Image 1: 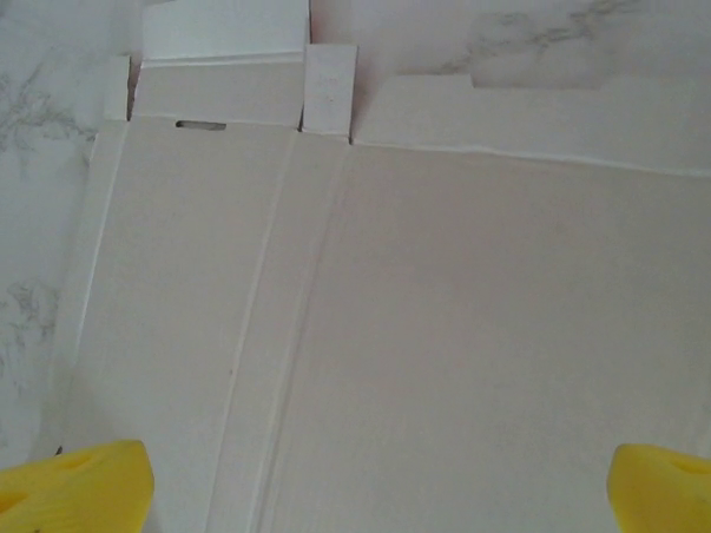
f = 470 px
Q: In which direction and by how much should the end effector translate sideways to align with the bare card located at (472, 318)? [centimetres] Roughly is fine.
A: right: 3cm
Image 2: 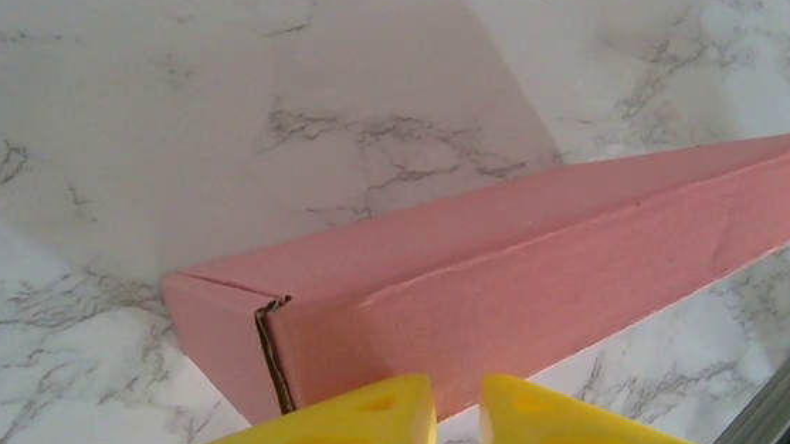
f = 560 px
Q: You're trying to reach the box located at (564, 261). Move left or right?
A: right
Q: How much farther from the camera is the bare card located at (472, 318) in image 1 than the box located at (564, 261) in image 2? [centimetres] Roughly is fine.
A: 3cm
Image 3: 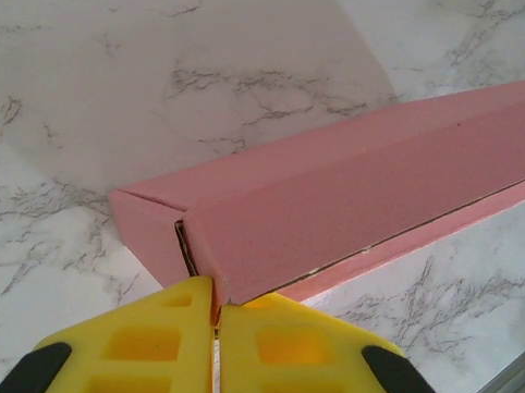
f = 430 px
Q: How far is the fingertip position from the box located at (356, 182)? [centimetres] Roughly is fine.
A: 5cm
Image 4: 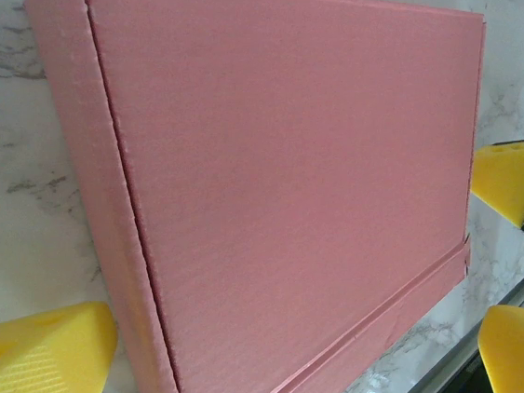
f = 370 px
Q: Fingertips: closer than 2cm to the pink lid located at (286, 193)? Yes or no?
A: no
